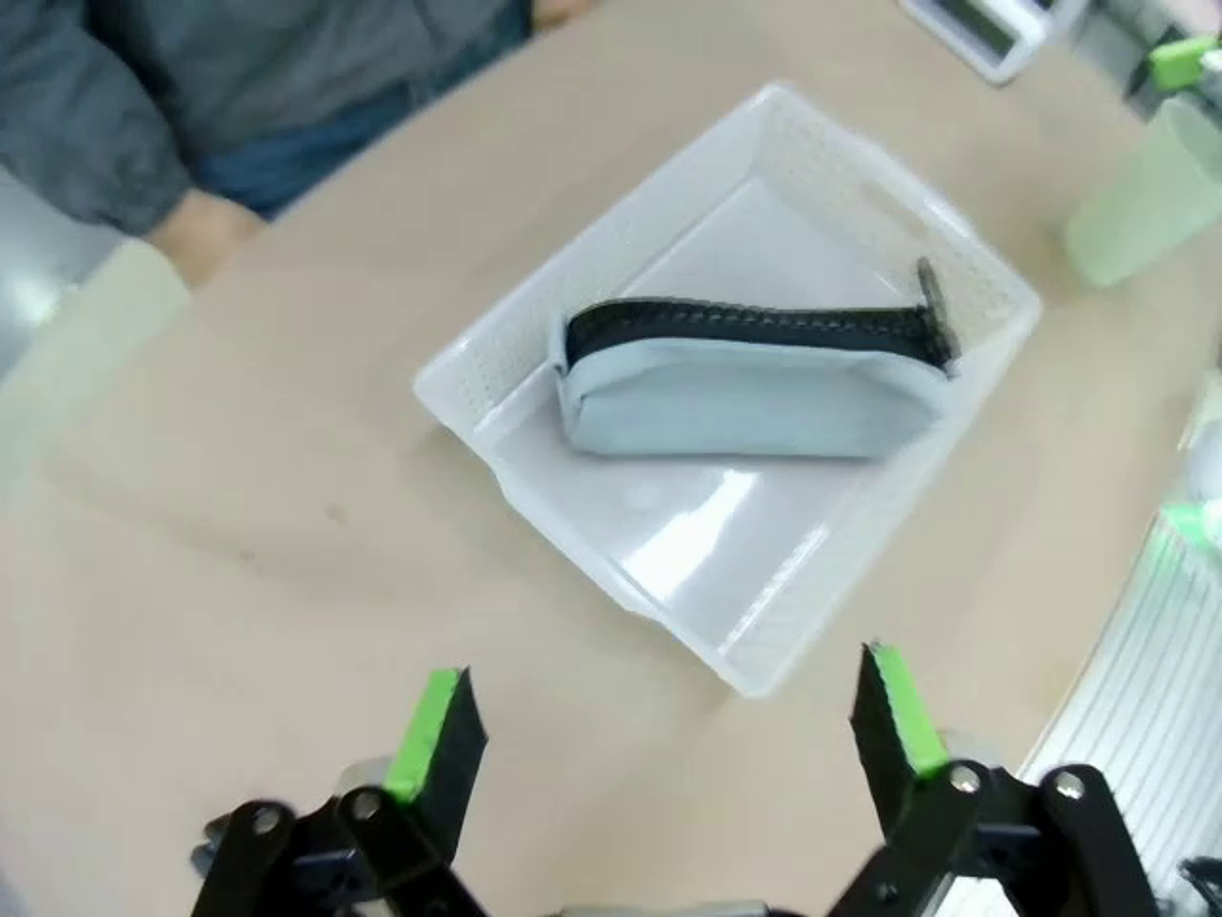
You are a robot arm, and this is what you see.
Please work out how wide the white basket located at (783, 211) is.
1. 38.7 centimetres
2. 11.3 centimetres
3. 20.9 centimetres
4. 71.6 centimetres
3.
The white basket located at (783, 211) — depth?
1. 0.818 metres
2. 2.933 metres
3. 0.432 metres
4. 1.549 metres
3.
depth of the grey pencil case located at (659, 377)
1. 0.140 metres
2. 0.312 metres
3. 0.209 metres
2.
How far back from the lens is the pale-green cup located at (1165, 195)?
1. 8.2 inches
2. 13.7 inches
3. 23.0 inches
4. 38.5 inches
2.
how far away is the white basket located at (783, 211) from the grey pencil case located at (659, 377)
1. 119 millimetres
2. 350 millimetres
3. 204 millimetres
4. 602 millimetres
3.
